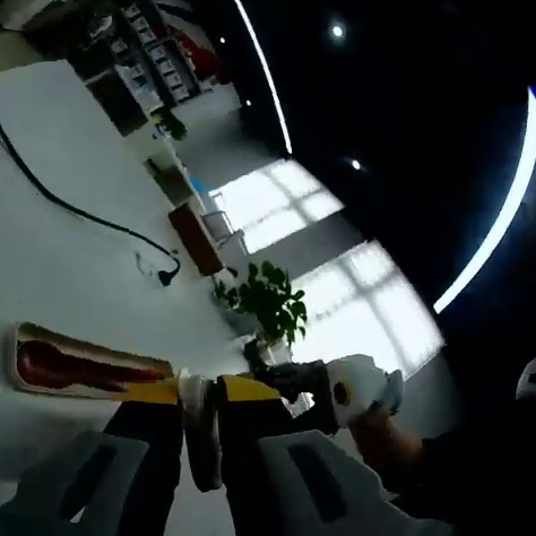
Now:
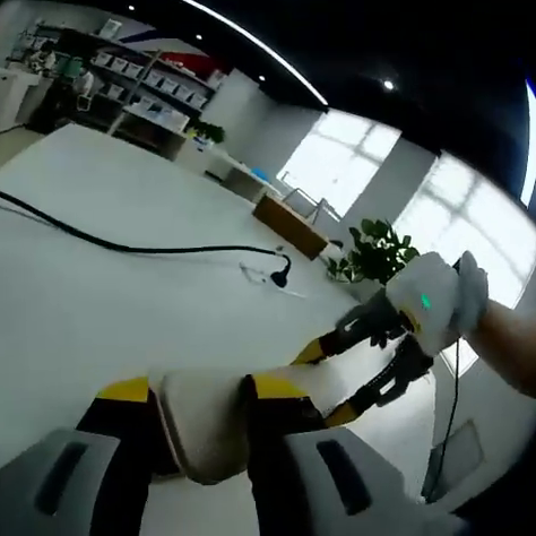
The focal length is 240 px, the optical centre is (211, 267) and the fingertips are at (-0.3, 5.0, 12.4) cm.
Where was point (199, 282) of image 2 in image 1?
[98, 254]
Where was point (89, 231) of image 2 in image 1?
[33, 171]
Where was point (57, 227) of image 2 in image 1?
[10, 155]
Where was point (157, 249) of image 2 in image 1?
[79, 210]
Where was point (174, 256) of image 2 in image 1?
[89, 222]
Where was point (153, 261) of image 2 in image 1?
[71, 220]
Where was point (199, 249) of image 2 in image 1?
[110, 225]
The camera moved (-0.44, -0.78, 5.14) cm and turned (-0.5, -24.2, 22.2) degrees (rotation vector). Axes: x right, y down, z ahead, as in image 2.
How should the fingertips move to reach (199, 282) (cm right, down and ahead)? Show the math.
Same point in image 1: (98, 254)
Lens distortion: too large to triangulate
Depth: about 30.9 cm
Right of the camera = (x - centre x) * depth / focal length = (199 - 211) * 30.9 / 240 = -1.5 cm
Down from the camera = (y - centre y) * depth / focal length = (282 - 267) * 30.9 / 240 = 1.9 cm
Offset = (right, down, depth) - fingertips = (-1.5, 1.9, 30.9) - (-0.3, 5.0, 12.4) = (-1.2, -3.1, 18.5) cm
If I closed now, would that point be between the fingertips? no
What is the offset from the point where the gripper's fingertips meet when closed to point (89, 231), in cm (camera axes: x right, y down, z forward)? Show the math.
Same point in image 1: (33, 171)
Lens distortion: too large to triangulate
Depth: about 25.6 cm
Right of the camera: about -14.5 cm
Down from the camera: about -4.3 cm
Offset = (right, down, depth) - fingertips = (-14.5, -4.3, 25.6) - (-0.3, 5.0, 12.4) = (-14.2, -9.3, 13.2) cm
If I closed now, would that point be between the fingertips? no
